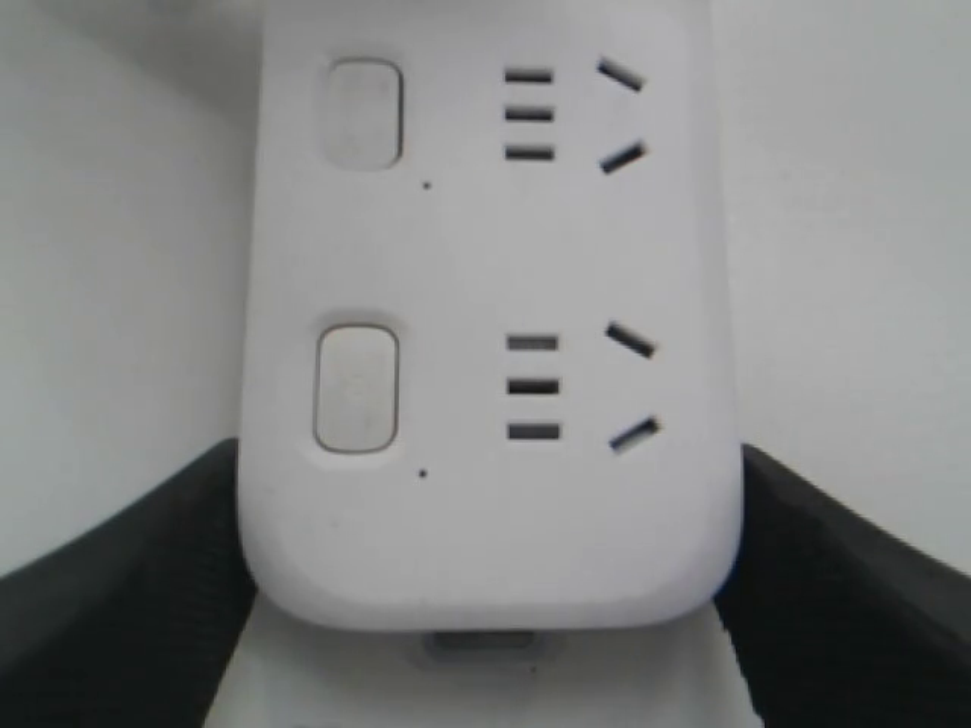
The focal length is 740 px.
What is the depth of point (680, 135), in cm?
10.5
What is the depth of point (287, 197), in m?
0.099
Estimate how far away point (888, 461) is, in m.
0.134
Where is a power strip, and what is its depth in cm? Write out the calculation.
Location: (486, 304)
Opposite edges: (246, 316), (729, 316)
Size in pixels = 729 - 246 = 483 px
True size ≈ 6.3 cm
Depth = focal length · true size / size in pixels = 740 · 6.3 / 483 = 9.7 cm
